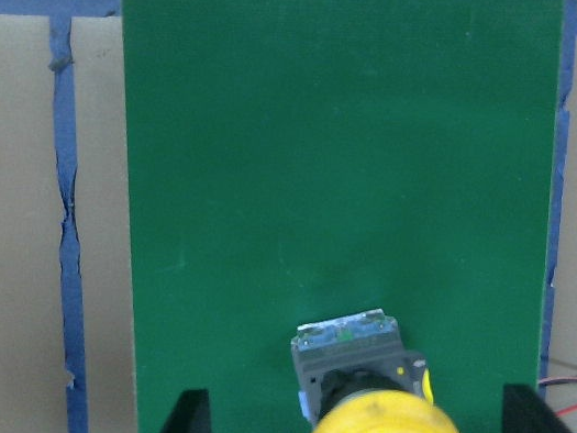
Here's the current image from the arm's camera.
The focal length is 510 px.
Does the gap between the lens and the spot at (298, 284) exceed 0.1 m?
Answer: Yes.
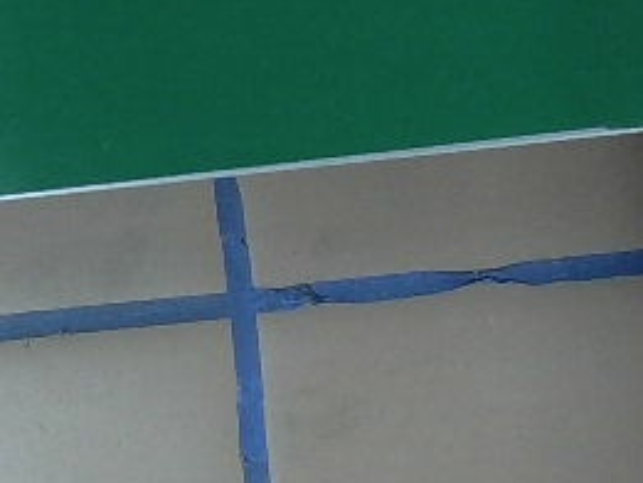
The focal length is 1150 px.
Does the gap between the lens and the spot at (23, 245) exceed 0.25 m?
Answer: Yes.
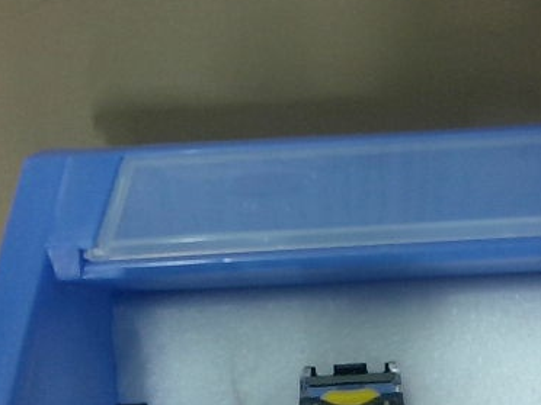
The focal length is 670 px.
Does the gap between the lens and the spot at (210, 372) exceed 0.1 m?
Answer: Yes.
